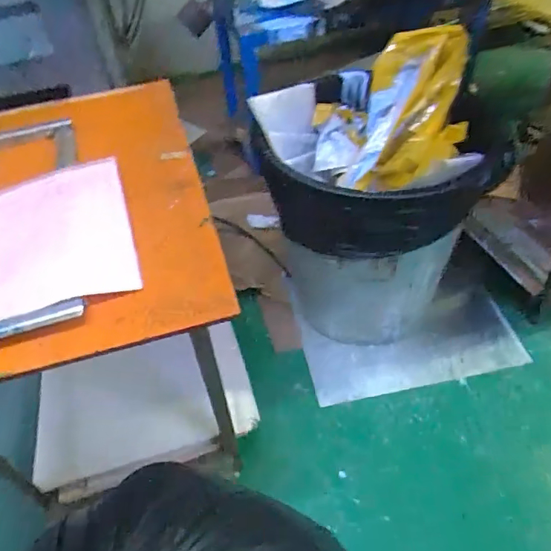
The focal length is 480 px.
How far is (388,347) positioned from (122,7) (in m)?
1.779

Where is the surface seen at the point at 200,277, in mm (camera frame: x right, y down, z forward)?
(-105, 3, 674)

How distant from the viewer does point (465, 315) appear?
134.4cm

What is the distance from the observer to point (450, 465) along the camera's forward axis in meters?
1.098

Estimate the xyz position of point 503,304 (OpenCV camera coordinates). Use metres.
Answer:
(0.626, 0.081, 1.324)

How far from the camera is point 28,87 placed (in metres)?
1.050

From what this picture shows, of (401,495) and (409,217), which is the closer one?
(409,217)

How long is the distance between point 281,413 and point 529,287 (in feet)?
2.404

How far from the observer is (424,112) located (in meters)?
0.956

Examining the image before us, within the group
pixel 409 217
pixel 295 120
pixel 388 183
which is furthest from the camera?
pixel 295 120

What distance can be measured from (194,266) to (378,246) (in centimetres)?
46.3

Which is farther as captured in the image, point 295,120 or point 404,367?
point 404,367

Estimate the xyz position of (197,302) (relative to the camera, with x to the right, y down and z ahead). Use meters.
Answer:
(-0.103, 0.036, 0.633)

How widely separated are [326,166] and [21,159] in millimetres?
637

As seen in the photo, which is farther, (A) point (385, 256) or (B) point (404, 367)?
(B) point (404, 367)

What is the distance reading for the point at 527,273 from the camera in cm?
130.0

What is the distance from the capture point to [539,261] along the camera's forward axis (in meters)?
1.337

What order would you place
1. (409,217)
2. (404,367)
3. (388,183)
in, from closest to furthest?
1. (409,217)
2. (388,183)
3. (404,367)

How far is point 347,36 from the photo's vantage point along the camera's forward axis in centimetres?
144.6

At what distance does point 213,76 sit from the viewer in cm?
230.1

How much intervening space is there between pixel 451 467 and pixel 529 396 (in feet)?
0.911

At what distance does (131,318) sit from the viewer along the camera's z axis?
24.39 inches

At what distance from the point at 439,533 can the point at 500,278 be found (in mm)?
681
